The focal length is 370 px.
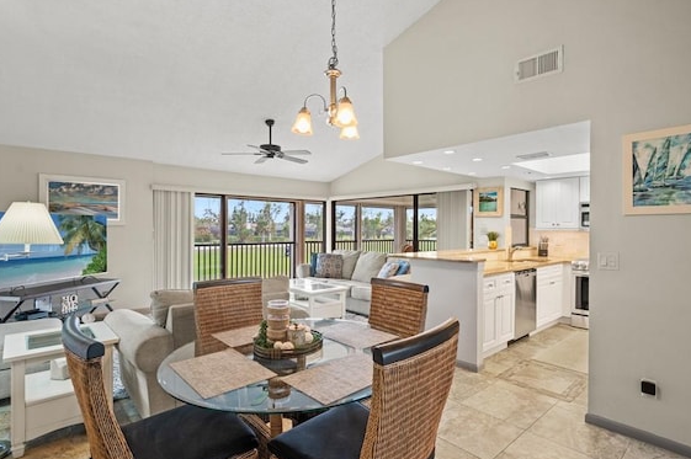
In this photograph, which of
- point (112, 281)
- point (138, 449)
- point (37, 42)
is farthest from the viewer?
point (112, 281)

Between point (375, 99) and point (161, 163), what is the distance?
3.63 metres

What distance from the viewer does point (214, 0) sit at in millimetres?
3123

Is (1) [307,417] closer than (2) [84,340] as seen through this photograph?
No

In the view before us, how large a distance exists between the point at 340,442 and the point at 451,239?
5142 millimetres

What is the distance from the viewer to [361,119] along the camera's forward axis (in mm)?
5533

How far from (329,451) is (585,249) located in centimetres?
534

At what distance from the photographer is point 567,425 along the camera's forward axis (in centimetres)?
251

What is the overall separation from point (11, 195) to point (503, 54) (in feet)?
19.6

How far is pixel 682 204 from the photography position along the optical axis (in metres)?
2.16

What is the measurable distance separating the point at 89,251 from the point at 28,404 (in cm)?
344

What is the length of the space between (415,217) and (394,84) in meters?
3.34

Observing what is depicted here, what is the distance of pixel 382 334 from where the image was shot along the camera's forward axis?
2.15 metres

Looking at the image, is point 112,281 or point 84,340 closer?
point 84,340

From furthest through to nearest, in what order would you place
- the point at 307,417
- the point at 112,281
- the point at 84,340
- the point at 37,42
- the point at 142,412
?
the point at 112,281 > the point at 37,42 > the point at 142,412 > the point at 307,417 > the point at 84,340

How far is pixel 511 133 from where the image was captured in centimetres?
298

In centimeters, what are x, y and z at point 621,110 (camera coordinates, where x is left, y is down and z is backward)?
(-182, -78, -238)

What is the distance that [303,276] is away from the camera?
7.00 m

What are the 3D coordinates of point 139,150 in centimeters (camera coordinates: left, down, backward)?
(302, -116, -562)

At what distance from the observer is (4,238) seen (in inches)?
94.4

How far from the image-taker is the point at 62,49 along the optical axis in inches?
136

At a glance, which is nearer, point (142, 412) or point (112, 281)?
point (142, 412)

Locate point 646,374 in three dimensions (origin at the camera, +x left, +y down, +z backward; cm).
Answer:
(-193, 93, -232)
